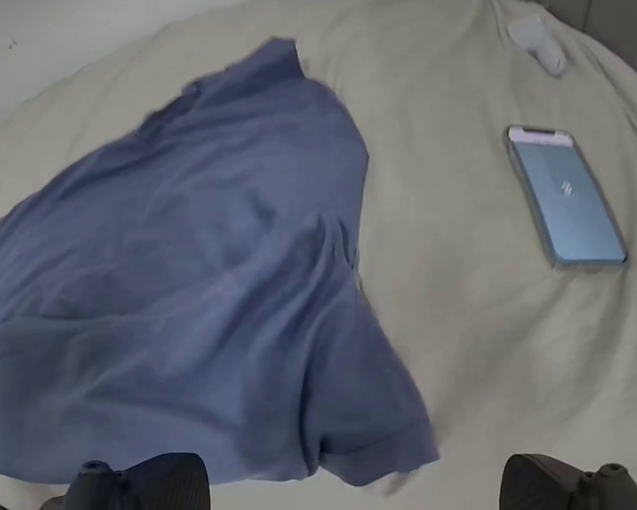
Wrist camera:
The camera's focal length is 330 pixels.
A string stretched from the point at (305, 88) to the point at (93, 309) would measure 0.295 metres.
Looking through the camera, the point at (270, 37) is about 0.456 metres away.
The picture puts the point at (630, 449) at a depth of 0.110 metres.
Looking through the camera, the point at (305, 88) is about 0.329 metres away.
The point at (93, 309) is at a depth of 0.255 metres.
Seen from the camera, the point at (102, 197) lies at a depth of 0.306 metres.
